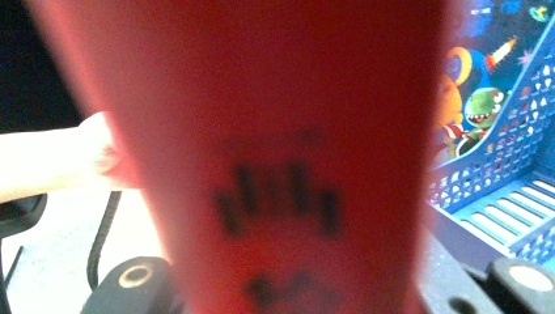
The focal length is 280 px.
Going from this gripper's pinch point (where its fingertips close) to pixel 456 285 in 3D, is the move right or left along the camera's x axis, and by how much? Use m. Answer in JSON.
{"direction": "right", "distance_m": 0.028}

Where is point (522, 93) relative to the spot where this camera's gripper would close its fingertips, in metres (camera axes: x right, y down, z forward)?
(0.231, -0.070, 0.162)

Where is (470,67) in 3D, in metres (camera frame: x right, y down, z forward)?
(0.215, -0.100, 0.312)

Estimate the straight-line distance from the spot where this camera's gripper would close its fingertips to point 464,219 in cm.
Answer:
29.3

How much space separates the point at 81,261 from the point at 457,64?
4.573 ft

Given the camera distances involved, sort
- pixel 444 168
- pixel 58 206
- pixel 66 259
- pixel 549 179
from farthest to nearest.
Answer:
pixel 58 206 → pixel 66 259 → pixel 549 179 → pixel 444 168

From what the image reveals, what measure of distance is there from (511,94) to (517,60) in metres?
0.095

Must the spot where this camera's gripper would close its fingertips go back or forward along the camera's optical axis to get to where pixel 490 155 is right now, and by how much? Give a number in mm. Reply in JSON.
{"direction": "forward", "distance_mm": 187}

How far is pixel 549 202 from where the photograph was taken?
1.071ft

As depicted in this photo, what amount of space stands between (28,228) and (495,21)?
557mm

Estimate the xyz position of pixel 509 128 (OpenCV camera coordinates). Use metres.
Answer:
(0.245, -0.030, 0.295)

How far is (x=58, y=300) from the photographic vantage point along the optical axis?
100.4 cm

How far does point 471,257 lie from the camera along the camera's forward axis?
0.668 feet

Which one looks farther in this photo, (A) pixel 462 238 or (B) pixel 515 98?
(B) pixel 515 98

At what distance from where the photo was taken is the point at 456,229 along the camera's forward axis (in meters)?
0.208

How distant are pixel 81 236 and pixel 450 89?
1486 millimetres

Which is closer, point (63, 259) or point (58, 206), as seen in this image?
point (63, 259)

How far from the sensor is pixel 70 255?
1.171m

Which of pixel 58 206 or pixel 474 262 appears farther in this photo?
pixel 58 206

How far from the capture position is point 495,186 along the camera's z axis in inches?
13.48

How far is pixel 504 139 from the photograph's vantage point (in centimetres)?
30.0

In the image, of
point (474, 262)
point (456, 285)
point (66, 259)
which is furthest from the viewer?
point (66, 259)

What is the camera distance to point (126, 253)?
31.9cm

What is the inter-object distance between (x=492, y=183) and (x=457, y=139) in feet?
0.215

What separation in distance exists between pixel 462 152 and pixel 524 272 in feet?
1.124

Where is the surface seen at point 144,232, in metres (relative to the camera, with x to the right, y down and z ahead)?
(-0.160, 0.091, 0.344)

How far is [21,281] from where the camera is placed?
42.82 inches
